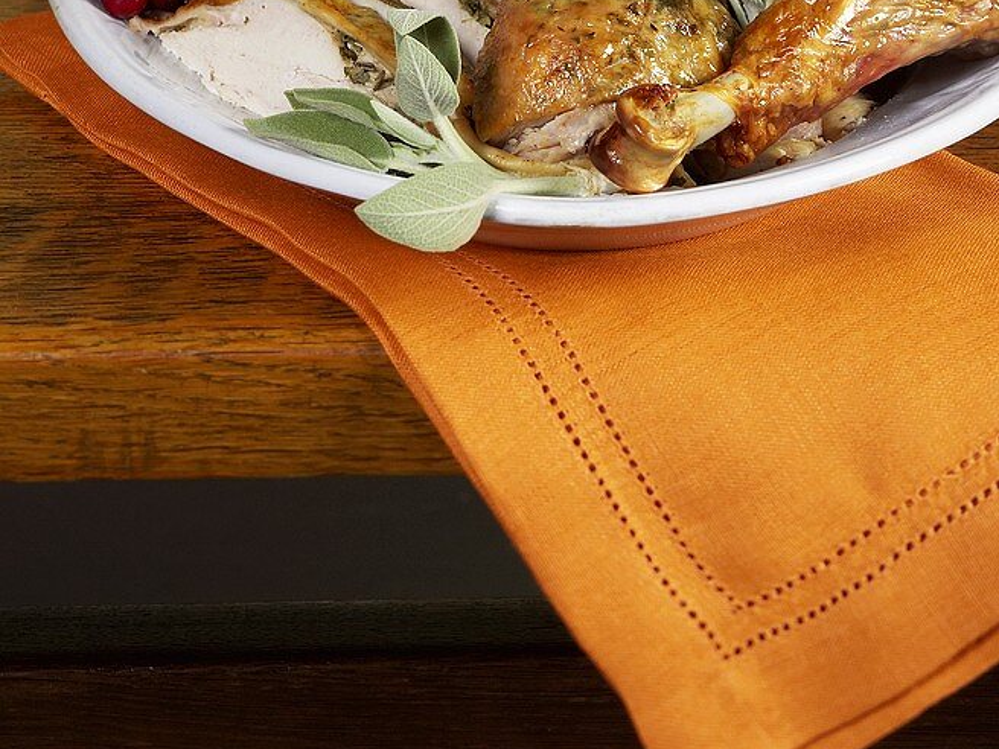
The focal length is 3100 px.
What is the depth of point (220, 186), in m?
0.936
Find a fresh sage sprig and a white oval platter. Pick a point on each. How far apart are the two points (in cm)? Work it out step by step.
Fresh sage sprig: at (410, 143), depth ≈ 87.0 cm
White oval platter: at (602, 219), depth ≈ 85.8 cm
Gap across the image ≈ 5.8 cm
Depth gap = 87.0 − 85.8 = 1.2 cm
Straight-line distance = √(gap across the image² + depth gap²) = √(5.8² + 1.2²) = 5.9 cm
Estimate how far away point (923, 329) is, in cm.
88.6
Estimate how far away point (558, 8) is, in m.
0.886
